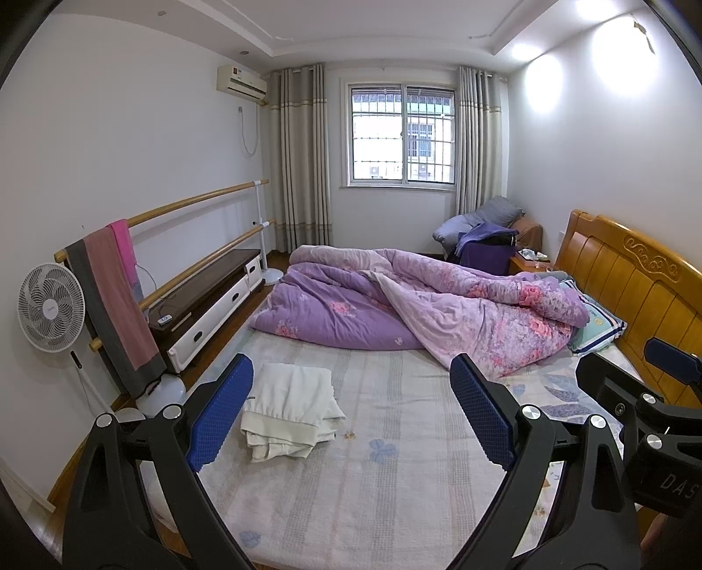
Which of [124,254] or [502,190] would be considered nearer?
[124,254]

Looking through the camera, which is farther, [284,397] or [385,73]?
[385,73]

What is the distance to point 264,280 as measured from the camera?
109.70 inches

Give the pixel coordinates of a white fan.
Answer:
(51, 307)

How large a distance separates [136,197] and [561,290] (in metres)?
2.566

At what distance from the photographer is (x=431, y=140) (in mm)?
3041

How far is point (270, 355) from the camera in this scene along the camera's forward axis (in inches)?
42.20

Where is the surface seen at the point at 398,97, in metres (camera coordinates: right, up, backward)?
(0.604, 2.403, -2.863)

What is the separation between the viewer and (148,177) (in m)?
1.438

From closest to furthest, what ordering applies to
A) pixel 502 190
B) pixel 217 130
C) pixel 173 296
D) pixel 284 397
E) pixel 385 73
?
1. pixel 284 397
2. pixel 173 296
3. pixel 217 130
4. pixel 385 73
5. pixel 502 190

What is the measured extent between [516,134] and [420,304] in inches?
113.20

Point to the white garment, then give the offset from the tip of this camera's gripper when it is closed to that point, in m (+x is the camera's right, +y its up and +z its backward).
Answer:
(290,410), offset (-0.179, -0.337, -0.575)

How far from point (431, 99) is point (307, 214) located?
227.0 cm

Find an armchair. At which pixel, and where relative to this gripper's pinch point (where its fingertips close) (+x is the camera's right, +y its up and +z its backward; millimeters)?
(529, 232), offset (1719, 518, -2035)

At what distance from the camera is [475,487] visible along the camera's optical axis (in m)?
0.515

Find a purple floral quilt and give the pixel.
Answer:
[417,307]

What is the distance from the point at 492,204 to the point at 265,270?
8.760 ft

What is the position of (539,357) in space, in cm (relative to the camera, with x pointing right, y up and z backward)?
(79.3, -31.8, -90.7)

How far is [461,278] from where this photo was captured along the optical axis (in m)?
1.338

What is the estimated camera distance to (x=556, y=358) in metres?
0.953

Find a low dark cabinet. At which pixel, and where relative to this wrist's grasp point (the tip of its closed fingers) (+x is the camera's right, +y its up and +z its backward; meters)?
(206, 290), offset (-1.112, -0.022, -1.722)

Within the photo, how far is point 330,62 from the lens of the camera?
101.14 inches
